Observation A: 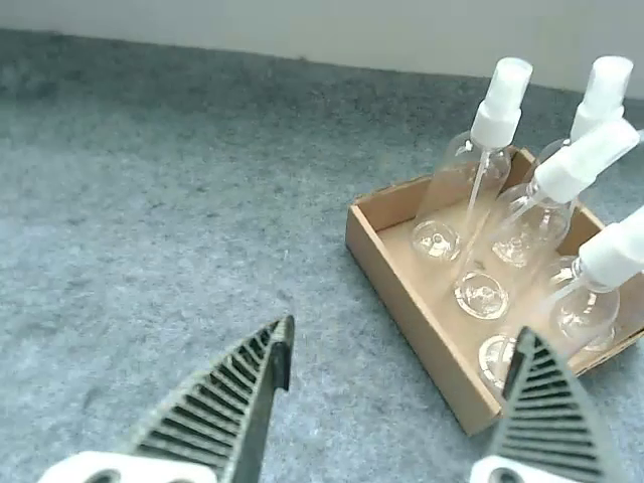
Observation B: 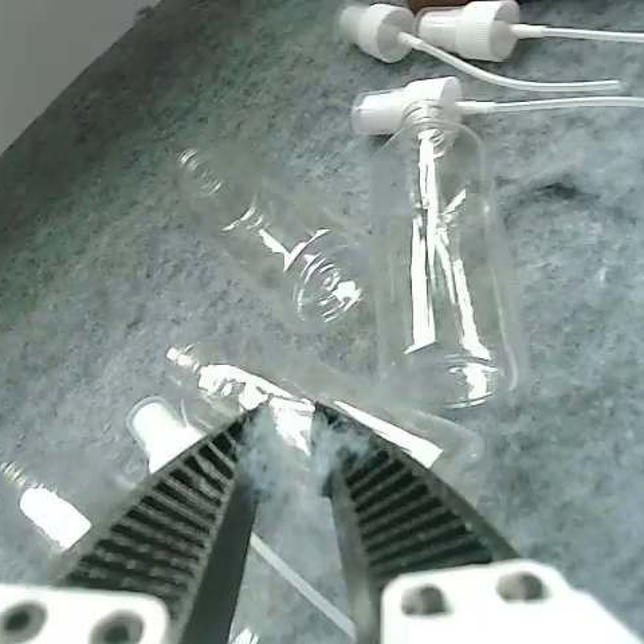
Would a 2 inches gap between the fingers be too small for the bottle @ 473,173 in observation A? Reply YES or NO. NO
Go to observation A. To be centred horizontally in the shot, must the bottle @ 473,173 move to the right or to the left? left
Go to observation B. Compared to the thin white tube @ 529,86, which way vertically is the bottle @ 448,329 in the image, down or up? down
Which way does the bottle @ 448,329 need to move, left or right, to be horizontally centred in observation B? left
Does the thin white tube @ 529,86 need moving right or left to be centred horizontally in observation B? left
